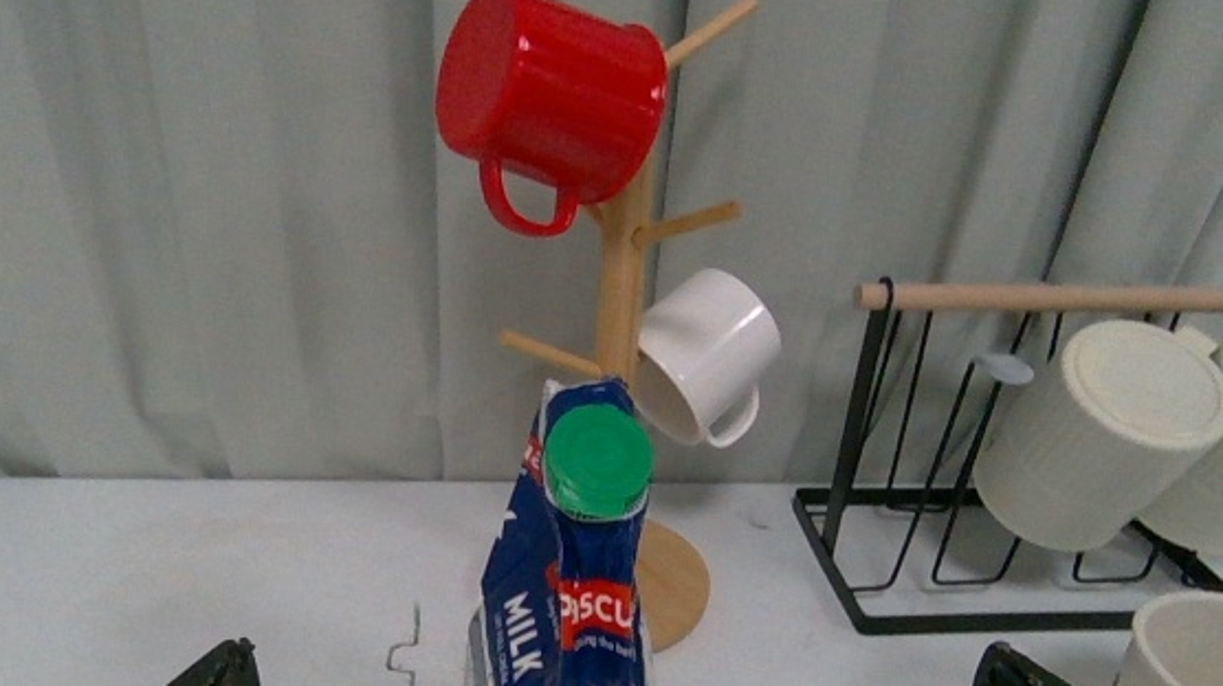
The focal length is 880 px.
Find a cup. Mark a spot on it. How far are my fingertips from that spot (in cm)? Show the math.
Where the fingertips would meet: at (596, 649), depth ≈ 10.2 cm
Cup: at (551, 89), depth ≈ 32.3 cm
Forward = object depth - fingertip depth = 32.3 - 10.2 = 22.1 cm
Right of the fingertips ≈ 0.3 cm
Down from the fingertips ≈ -16.0 cm
Distance = √(forward² + right² + down²) = √(22.1² + 0.3² + (-16.0)²) = 27.3 cm
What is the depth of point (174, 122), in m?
0.44
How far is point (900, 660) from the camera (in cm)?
47.1
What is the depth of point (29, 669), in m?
0.45
